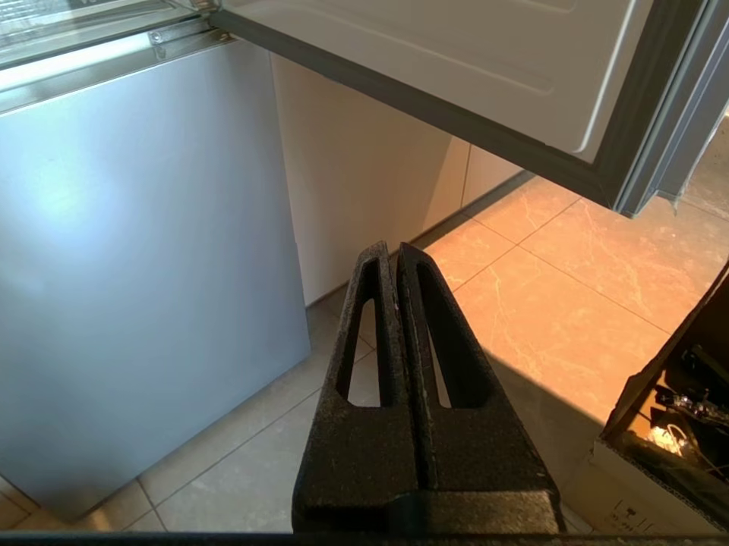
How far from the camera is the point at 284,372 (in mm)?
1171

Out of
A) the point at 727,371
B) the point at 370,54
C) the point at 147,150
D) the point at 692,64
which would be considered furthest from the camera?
the point at 727,371

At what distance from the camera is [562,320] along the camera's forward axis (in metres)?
1.30

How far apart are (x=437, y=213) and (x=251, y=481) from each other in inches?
33.43

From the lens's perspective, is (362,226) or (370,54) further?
(362,226)

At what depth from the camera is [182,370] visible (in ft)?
3.04

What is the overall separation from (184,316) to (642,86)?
76.1cm

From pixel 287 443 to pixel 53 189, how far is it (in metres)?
0.71

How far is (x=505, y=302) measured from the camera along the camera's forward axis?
1.34 metres

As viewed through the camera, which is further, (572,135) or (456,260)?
(456,260)

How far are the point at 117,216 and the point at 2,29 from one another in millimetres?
247

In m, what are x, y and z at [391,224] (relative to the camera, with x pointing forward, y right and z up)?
(1.287, 0.067, 0.126)

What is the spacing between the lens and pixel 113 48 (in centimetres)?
61.9

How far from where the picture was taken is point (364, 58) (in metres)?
0.47

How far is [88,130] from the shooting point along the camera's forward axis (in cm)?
59.4

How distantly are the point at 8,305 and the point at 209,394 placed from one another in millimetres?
463

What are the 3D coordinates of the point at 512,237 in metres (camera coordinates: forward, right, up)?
(1.518, 0.449, 0.109)

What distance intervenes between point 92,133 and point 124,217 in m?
0.13

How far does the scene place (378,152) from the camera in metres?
1.10

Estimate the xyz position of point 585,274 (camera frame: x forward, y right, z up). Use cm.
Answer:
(141.2, 62.2, -0.5)

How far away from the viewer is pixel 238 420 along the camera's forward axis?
111.3 cm

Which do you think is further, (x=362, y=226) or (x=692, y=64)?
(x=362, y=226)

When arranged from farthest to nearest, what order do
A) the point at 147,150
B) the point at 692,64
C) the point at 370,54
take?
the point at 147,150 → the point at 370,54 → the point at 692,64
